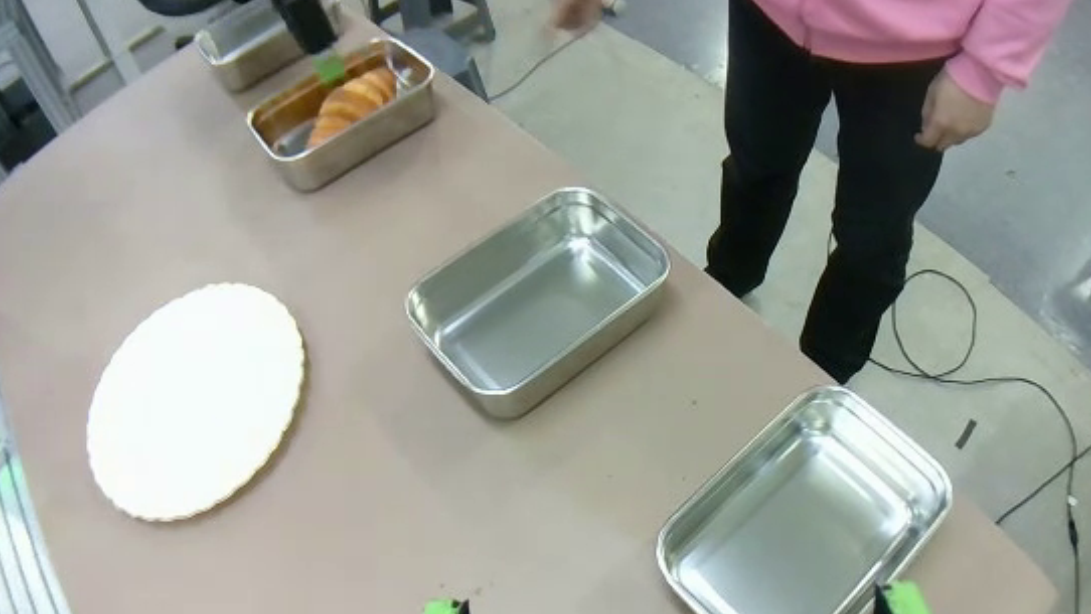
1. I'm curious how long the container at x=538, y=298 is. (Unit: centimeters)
19 centimeters.
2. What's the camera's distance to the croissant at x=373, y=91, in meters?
The depth is 0.67 meters.
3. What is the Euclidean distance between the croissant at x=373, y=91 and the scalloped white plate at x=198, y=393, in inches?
Straight line: 14 inches.
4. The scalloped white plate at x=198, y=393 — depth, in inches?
I'd say 21 inches.
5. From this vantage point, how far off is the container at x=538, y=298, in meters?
It's about 0.59 meters away.
